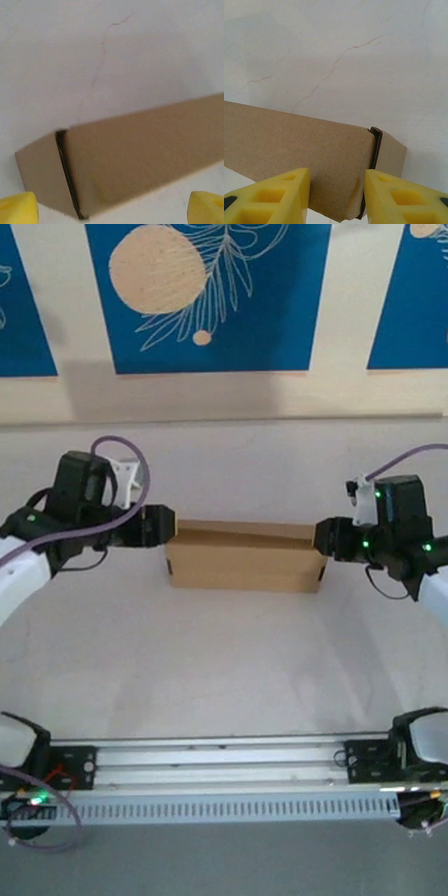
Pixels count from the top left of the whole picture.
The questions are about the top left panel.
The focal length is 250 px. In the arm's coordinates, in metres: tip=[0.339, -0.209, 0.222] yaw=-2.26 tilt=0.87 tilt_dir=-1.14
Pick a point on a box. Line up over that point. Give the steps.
Box: at (173, 142)
Going straight down, the gripper lands at: (76, 201)
Offset right in the picture ≈ 0.056 m
Offset up in the picture ≈ 0.032 m
Picture right, in the arm's axes = (cos(yaw), sin(yaw)) = (cos(-2.26), sin(-2.26)) = (-0.636, -0.772)
Picture up, in the arm's axes = (-sin(yaw), cos(yaw)) = (0.772, -0.636)
Move = offset right × picture right + offset up × picture up = 0.056 × (-0.636, -0.772) + 0.032 × (0.772, -0.636) = (-0.011, -0.064) m
Target = tip + move = (0.339, -0.209) + (-0.011, -0.064) = (0.328, -0.273) m
Length of the move = √((-0.011)² + (-0.064)²) = 0.065 m
Lined up before moving (within 0.02 m)? 0.065 ≥ 0.02, so no
